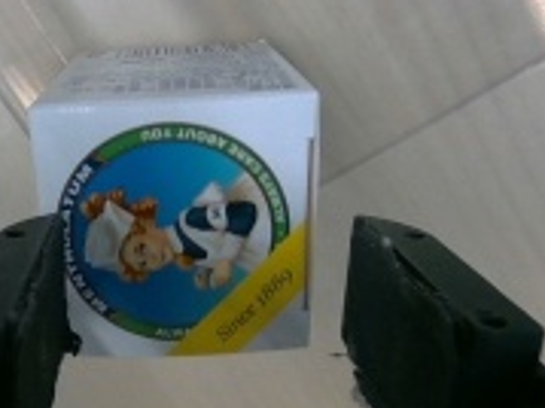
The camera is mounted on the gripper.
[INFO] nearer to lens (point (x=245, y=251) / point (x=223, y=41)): point (x=245, y=251)
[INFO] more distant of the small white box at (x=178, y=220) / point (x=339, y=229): point (x=339, y=229)
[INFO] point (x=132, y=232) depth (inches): 3.6
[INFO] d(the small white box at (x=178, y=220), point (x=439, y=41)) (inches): 4.1
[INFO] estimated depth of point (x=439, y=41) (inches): 6.8
